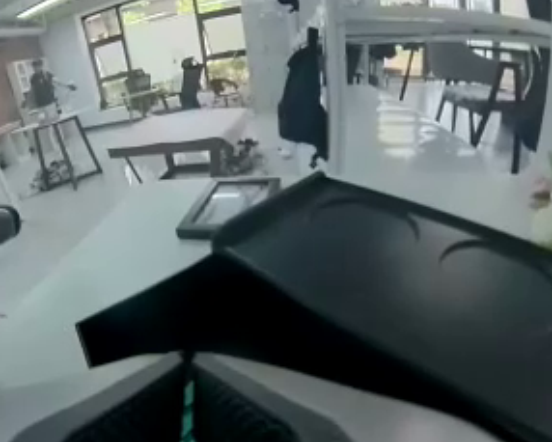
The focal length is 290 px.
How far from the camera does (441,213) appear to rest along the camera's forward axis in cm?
23.5

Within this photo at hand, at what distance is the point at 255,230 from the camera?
8.93 inches

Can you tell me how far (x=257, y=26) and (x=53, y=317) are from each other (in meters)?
5.36

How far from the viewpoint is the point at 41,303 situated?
23.9cm

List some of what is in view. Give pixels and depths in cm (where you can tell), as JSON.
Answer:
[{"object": "box", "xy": [423, 284], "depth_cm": 17.4}, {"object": "green clip", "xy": [184, 425]}]

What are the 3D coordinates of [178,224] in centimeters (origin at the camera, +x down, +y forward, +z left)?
(0.5, 34.2, 11.9)

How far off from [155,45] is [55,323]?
5631 mm

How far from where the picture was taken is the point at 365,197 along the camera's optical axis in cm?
26.3

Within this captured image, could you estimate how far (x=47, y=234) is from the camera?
69.97 inches

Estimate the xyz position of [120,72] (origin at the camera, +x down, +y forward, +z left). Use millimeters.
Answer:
(-2775, 4402, 2721)

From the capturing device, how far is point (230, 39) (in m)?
4.57

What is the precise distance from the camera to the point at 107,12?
3.91 meters

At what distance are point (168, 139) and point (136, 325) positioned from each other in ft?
3.93

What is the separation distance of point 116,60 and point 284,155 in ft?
12.84

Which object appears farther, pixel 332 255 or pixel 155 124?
pixel 155 124

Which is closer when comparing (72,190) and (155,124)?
(155,124)

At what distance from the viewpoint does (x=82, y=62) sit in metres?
4.12

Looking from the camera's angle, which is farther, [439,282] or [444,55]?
[444,55]
